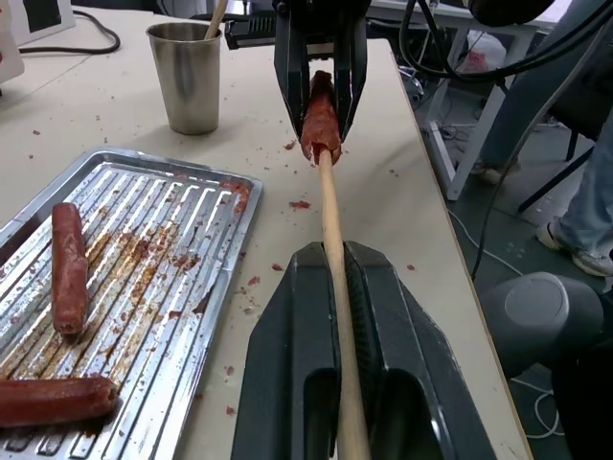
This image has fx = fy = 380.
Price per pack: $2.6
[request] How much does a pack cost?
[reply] $2.6 per pack
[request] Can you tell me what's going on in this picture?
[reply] Two black robot grippers work together over a messy table, one holding a wooden stick and the other a piece of sausage on its tip, beside a metal tray with more sausages.
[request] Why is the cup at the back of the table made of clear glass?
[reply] It isn't clear glass; the cup is a silver-coloured metal one.
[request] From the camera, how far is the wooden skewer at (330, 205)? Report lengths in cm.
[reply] 12 cm
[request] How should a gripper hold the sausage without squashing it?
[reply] Gently, with light, even pressure.
